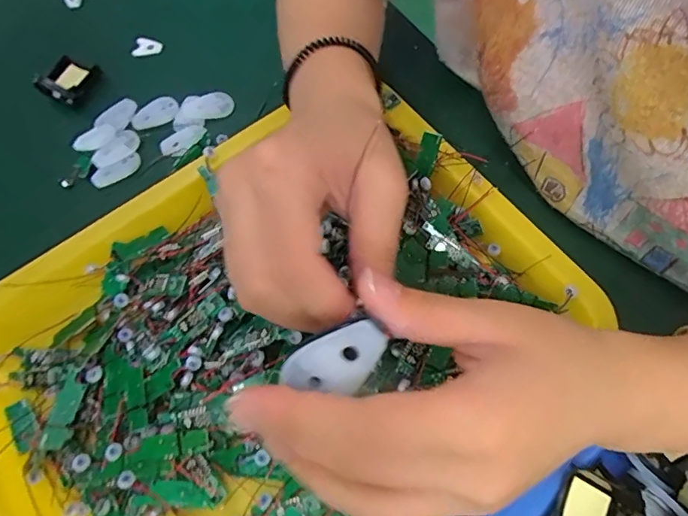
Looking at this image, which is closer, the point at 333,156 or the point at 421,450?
the point at 421,450

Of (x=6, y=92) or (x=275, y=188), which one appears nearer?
(x=275, y=188)

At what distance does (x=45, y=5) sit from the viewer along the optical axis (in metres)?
0.685

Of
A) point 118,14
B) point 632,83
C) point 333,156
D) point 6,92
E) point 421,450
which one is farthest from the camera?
point 6,92

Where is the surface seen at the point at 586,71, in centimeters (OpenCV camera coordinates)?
(11.6, -8.9, 22.2)

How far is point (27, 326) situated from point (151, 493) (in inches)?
5.27

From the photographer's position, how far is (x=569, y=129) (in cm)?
24.9

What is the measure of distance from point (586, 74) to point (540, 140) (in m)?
0.052

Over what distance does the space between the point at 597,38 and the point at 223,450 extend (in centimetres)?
28.1

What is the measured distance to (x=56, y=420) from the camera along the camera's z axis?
0.292 m

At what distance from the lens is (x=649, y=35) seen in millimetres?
187

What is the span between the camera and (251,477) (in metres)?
0.269

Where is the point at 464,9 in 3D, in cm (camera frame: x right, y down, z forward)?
(7.7, -15.6, 30.0)

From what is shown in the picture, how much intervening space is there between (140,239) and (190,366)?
96 mm

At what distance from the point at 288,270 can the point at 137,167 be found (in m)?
0.267

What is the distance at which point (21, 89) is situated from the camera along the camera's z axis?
670 mm

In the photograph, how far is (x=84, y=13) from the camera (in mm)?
478

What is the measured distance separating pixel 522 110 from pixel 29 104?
684mm

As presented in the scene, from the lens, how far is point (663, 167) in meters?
0.214

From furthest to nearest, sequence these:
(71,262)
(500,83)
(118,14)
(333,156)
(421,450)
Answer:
(118,14) → (71,262) → (500,83) → (333,156) → (421,450)

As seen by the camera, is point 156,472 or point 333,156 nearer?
point 333,156

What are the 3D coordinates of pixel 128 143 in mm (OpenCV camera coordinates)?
(-157, -85, 385)

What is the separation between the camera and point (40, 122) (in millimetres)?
747
